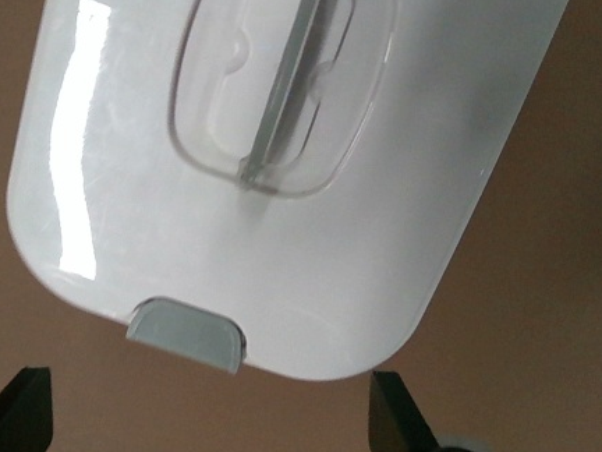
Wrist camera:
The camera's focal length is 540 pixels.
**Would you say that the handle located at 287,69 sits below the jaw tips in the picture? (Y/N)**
N.

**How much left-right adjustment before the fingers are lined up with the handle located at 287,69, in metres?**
Roughly 0.030 m to the right for the handle located at 287,69.

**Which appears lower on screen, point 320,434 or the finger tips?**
Point 320,434 is lower in the image.

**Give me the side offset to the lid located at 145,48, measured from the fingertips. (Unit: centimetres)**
Best guess: 4.0 cm to the left.

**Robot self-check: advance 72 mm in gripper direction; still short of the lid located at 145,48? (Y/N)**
Y

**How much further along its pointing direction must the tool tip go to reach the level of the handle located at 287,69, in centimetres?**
Roughly 11.1 cm.

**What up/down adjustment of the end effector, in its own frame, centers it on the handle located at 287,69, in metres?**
The up/down offset of the handle located at 287,69 from the tool axis, in the gripper's own frame, is 0.107 m up.

